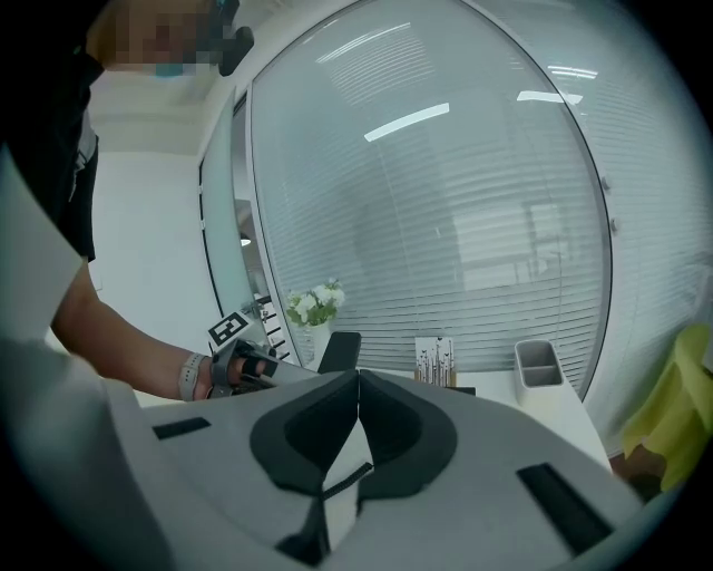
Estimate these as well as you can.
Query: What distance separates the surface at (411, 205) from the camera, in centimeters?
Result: Approx. 38.4 cm.
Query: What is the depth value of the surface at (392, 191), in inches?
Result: Approx. 15.6 in.
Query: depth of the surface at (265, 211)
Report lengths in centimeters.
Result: Approx. 62.8 cm.
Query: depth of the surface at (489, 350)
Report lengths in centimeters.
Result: Approx. 36.0 cm.
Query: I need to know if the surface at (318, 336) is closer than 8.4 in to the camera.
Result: No.
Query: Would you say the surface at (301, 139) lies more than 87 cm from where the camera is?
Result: No.
